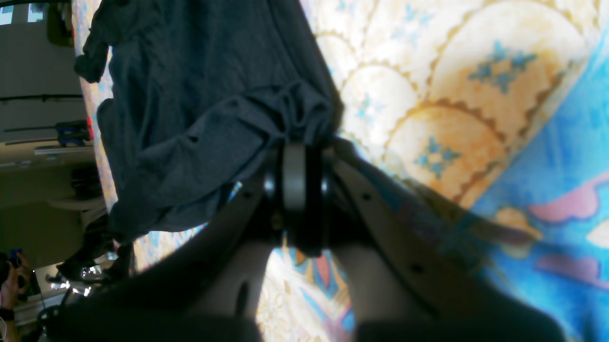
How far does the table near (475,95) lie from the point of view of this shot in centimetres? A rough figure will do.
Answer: 8 centimeters or so.
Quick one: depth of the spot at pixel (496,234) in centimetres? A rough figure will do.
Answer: Approximately 8 centimeters.
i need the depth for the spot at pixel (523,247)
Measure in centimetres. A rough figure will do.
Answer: Roughly 7 centimeters.
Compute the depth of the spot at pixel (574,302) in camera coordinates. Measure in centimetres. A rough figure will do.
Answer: It's roughly 7 centimeters from the lens.
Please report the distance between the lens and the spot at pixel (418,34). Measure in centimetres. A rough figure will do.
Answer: Roughly 9 centimeters.
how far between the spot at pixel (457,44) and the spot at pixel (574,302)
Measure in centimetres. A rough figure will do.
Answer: About 8 centimeters apart.
